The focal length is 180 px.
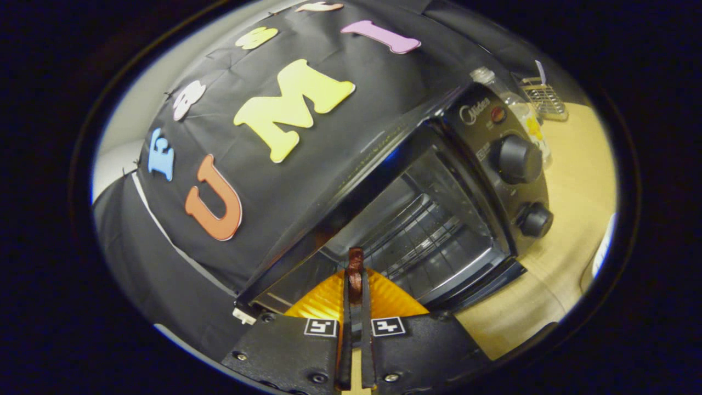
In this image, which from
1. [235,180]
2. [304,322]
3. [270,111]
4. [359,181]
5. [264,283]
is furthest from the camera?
[235,180]

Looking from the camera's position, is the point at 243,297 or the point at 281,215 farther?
the point at 281,215

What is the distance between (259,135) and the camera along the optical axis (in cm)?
46.9

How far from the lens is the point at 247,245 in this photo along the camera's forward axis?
1.830 feet

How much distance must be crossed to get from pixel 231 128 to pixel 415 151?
0.647 m

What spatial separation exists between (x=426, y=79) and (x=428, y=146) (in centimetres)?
52.1

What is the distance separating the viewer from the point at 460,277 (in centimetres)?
15.9

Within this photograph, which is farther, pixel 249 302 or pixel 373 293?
pixel 249 302

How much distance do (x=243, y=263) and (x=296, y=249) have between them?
66.6cm

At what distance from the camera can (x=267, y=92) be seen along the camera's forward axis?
42.5cm

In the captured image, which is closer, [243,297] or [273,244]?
[243,297]

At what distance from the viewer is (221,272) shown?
23.40 inches

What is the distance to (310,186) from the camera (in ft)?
1.652

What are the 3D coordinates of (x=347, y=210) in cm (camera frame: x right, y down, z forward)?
(-0.3, 0.6, 10.2)

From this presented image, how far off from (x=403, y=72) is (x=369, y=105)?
17.8 centimetres

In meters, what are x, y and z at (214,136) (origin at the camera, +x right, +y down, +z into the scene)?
(-0.515, -0.275, 0.462)

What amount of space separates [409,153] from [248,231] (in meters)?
0.629

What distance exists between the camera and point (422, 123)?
8.5cm

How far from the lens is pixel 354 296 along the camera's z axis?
0.104 metres

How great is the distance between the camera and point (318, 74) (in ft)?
1.325

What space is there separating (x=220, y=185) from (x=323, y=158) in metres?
0.402

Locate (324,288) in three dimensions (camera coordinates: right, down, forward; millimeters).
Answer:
(-18, 66, 103)

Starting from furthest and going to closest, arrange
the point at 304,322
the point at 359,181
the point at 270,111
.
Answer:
the point at 270,111 → the point at 359,181 → the point at 304,322
